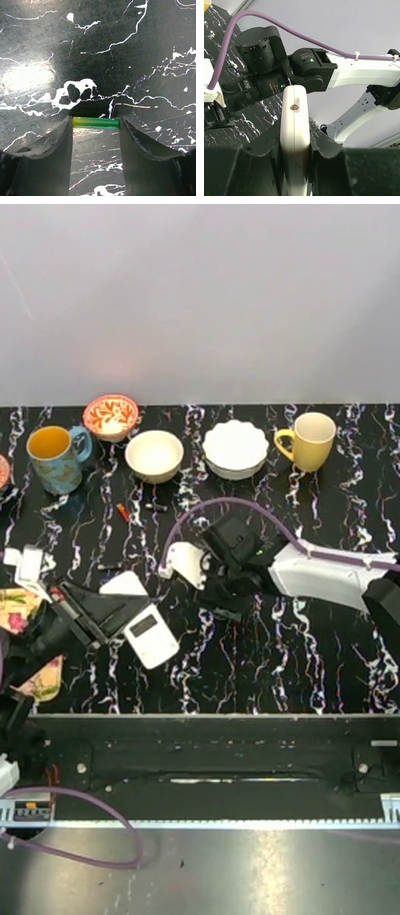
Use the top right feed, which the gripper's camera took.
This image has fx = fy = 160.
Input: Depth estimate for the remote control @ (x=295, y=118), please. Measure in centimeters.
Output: about 9.2 cm
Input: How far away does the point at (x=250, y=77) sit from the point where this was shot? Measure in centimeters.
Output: about 27.5 cm
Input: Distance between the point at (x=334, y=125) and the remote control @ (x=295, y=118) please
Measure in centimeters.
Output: about 45.1 cm
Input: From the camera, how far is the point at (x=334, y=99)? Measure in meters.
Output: about 0.857 m
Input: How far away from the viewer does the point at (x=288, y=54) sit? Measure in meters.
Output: about 0.858 m
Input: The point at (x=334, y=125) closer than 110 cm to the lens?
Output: yep
